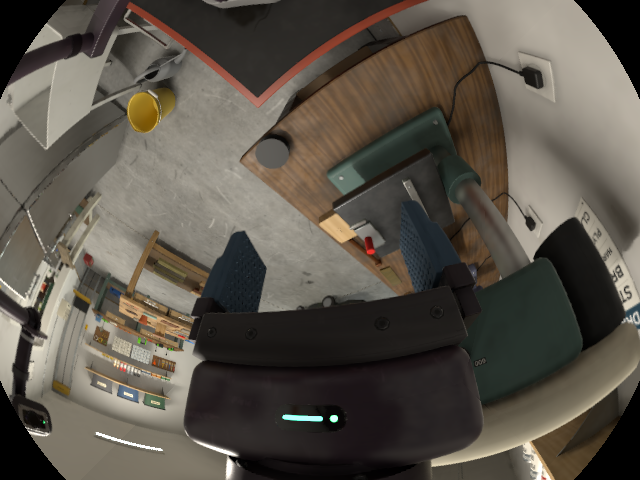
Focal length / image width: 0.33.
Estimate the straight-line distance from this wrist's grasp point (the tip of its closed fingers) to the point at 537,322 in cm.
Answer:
26.3

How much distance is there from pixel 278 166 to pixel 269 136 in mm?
77

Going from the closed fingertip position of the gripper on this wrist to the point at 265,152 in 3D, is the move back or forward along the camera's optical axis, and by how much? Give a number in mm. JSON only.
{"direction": "forward", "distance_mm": 315}

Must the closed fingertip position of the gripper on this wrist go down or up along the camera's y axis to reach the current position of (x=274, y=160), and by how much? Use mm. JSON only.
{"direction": "up", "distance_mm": 187}

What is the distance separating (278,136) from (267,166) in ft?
0.254

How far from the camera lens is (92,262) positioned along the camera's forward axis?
7.811ft

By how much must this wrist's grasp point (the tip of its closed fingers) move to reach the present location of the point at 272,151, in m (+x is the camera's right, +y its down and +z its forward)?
(-0.112, -0.202, 0.315)

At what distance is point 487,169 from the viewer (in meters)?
0.493

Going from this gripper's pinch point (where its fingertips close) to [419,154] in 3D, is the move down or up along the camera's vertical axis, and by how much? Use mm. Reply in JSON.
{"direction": "up", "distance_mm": 153}

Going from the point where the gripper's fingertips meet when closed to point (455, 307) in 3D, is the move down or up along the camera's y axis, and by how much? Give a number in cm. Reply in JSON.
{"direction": "down", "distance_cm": 2.2}

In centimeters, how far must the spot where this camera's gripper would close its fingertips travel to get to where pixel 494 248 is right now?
29.3

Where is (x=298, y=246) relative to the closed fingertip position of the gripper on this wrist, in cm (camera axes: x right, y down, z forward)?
(-22.8, 6.8, 205.9)

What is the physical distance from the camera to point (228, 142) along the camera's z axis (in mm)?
1288

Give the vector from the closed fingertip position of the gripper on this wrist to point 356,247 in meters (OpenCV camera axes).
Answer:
(0.128, 0.028, 0.619)

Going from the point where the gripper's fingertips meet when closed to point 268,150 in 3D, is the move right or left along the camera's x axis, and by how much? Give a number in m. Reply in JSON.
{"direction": "left", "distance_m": 0.122}

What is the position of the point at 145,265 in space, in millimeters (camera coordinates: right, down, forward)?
(-2331, 341, 2123)

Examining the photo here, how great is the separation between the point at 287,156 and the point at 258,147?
0.071 metres

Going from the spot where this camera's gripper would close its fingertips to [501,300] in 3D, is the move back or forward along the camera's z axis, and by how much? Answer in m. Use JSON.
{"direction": "forward", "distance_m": 0.050}

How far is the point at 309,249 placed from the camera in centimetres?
223.3

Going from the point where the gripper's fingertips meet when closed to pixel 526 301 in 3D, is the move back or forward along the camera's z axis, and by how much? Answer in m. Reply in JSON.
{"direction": "forward", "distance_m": 0.025}
